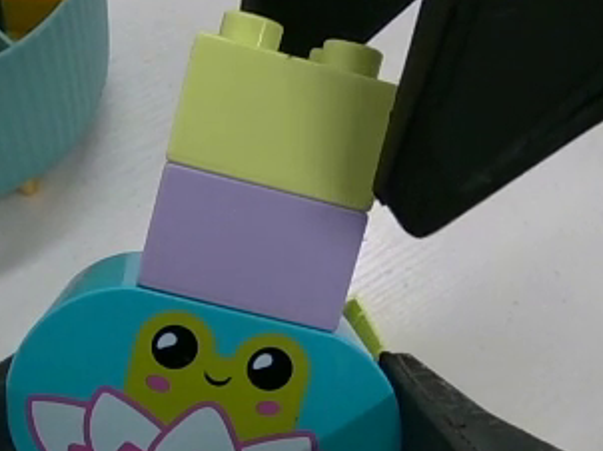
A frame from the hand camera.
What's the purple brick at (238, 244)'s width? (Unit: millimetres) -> approximately 18 millimetres
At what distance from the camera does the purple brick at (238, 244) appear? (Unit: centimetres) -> approximately 11.6 centimetres
